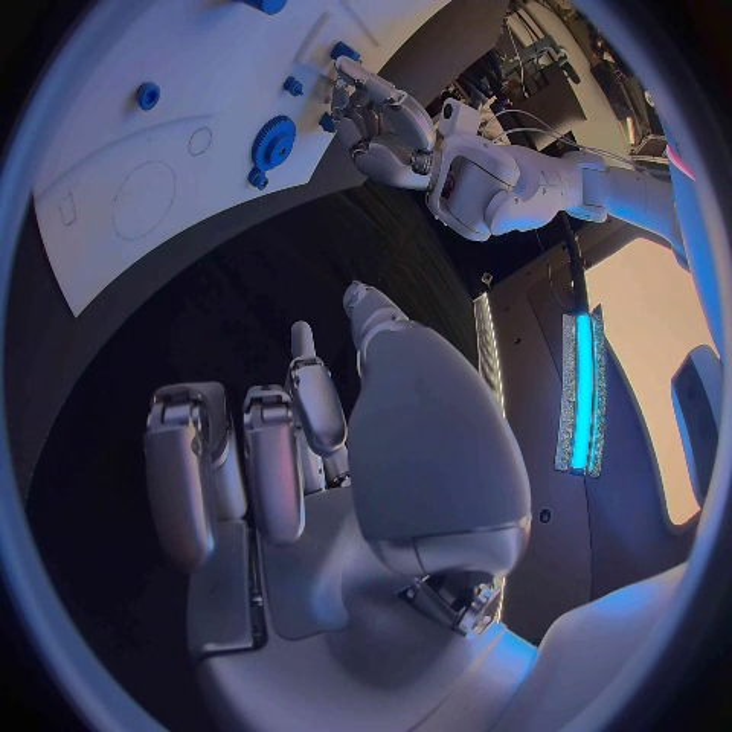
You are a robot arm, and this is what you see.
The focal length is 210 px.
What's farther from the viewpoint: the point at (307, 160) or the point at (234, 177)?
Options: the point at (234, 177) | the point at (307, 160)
the point at (307, 160)
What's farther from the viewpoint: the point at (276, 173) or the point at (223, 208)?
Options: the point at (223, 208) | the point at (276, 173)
the point at (276, 173)
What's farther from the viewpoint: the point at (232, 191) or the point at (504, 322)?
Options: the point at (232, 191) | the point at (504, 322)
the point at (504, 322)
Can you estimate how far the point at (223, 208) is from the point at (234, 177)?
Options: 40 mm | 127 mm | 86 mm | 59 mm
40 mm
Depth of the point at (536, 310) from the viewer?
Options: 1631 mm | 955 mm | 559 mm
1631 mm
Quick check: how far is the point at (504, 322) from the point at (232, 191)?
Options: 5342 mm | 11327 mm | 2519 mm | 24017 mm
2519 mm
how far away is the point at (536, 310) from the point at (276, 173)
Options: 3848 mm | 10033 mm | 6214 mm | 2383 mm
2383 mm
